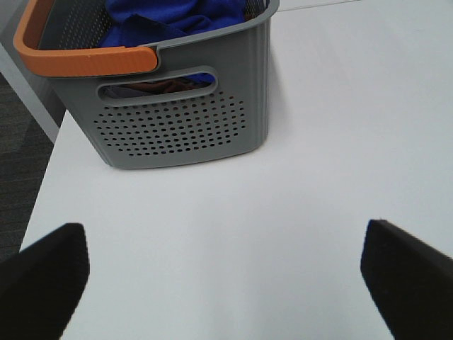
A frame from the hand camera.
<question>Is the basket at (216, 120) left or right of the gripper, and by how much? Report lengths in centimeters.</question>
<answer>left: 0.6 cm</answer>
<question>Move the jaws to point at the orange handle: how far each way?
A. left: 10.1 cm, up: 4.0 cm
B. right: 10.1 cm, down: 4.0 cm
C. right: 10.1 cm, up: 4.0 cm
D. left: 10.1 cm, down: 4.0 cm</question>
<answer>A.</answer>
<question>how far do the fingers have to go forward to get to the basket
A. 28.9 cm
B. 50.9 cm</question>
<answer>A.</answer>
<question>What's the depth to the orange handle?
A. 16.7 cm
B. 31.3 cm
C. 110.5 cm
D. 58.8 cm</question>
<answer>B.</answer>
